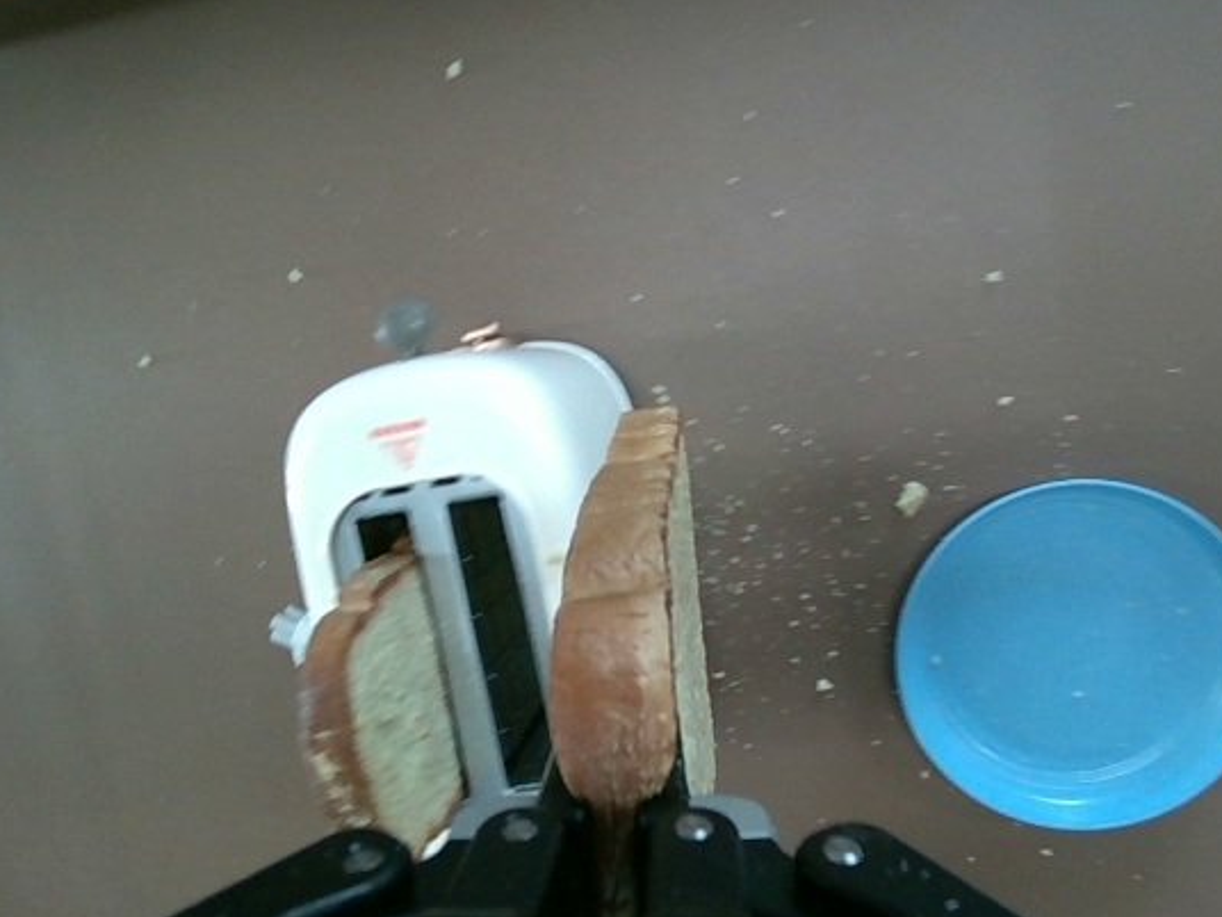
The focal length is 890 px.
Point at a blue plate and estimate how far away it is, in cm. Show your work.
Location: (1084, 653)
Opposite edges: (1085, 480), (1085, 829)
Size in pixels = 829 - 480 = 349 px
Actual size ≈ 19.5 cm
Depth = focal length × actual size / size in pixels = 890 × 19.5 / 349 = 49.7 cm
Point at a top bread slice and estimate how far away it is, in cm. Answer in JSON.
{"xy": [379, 740], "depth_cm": 31.9}
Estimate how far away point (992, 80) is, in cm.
48.0
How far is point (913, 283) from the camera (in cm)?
49.4
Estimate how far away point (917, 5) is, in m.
0.481
